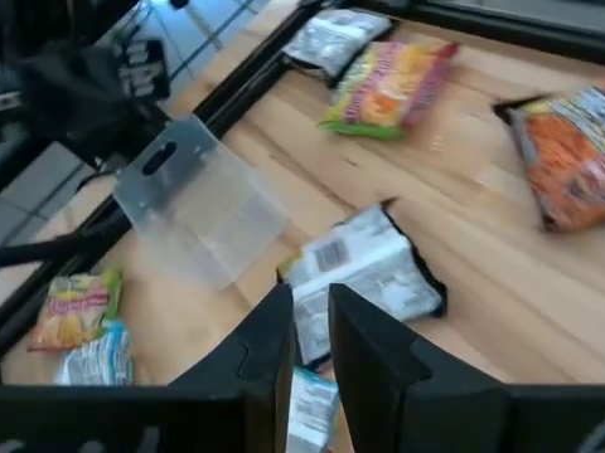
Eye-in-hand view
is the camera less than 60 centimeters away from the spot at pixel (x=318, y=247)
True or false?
true
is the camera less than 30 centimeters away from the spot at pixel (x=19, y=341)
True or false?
false
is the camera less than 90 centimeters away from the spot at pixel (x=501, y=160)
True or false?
true
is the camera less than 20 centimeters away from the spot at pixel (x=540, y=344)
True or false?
false
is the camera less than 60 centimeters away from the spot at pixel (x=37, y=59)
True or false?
true
